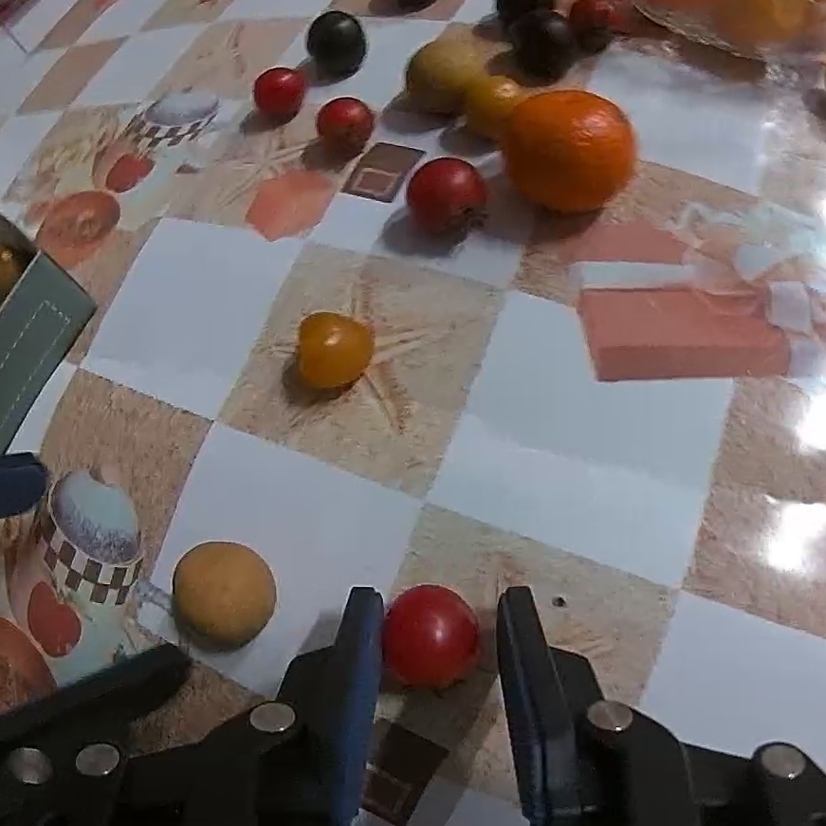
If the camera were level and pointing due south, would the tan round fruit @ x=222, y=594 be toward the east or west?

east

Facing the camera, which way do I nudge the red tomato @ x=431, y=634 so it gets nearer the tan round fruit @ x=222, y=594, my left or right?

right

